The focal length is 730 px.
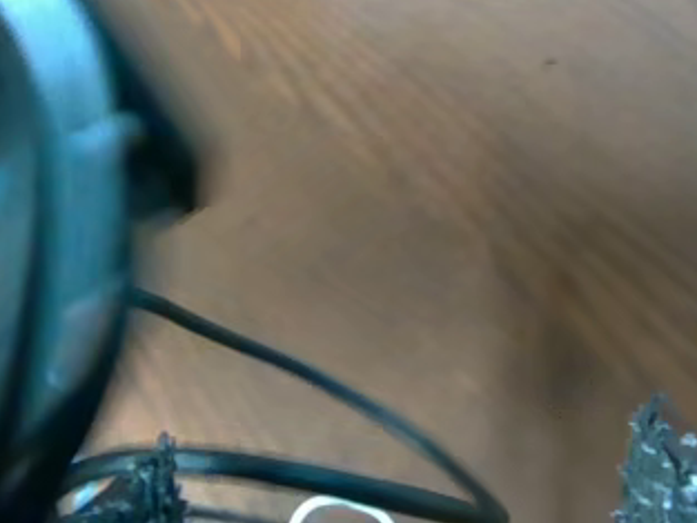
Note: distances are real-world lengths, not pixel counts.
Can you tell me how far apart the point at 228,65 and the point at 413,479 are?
326 mm

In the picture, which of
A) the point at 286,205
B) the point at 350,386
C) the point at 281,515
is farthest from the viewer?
the point at 286,205

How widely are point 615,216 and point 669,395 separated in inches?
4.03

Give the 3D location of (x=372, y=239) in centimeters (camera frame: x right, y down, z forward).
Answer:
(1.4, -1.2, 40.0)

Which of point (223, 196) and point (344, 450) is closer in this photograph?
point (344, 450)

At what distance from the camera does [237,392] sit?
0.36 meters

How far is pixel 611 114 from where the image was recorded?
41.9 centimetres

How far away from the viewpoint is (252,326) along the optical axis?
382 millimetres

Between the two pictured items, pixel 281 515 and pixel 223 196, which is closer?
pixel 281 515

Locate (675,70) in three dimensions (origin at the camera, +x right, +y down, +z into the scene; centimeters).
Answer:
(20.0, -11.7, 42.9)

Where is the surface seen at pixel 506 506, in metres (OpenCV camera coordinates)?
(0.067, 0.103, 0.304)

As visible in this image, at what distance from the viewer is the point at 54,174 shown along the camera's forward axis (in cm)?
7.8

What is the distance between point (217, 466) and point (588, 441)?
169mm

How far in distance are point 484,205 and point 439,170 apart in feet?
0.12

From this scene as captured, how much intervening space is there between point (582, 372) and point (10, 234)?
0.30m

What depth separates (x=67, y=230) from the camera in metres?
0.08

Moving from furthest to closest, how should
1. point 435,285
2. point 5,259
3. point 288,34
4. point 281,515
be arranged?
point 288,34 → point 435,285 → point 281,515 → point 5,259

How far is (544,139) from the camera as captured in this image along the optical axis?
0.42 metres

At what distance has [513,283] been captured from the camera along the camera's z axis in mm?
366

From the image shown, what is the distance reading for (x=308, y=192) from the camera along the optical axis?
429 mm

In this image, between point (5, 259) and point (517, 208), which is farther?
point (517, 208)

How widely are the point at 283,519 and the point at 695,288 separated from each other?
223 mm

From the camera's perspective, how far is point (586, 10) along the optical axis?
47.7 cm
